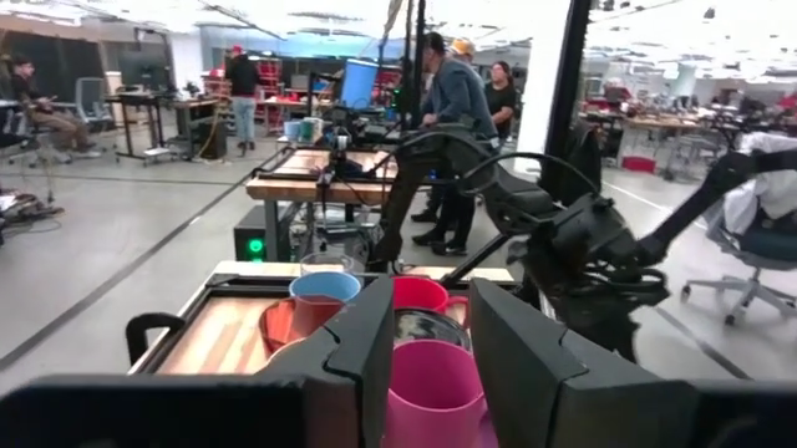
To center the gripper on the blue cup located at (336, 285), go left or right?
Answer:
left
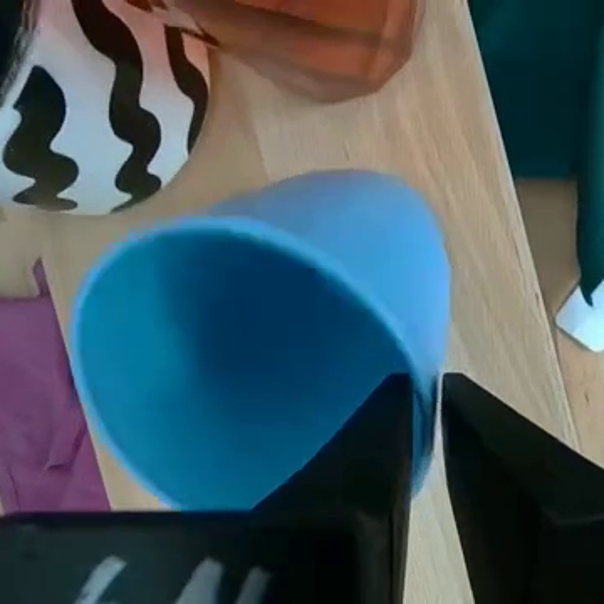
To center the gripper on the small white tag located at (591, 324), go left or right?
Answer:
right
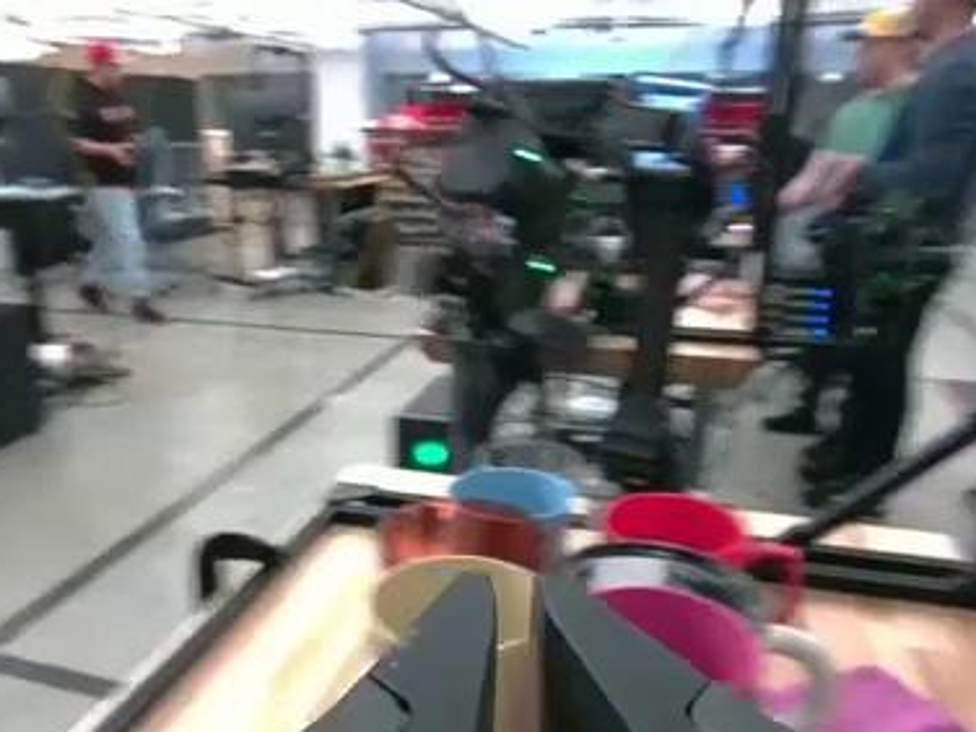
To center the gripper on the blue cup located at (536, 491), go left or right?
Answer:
right
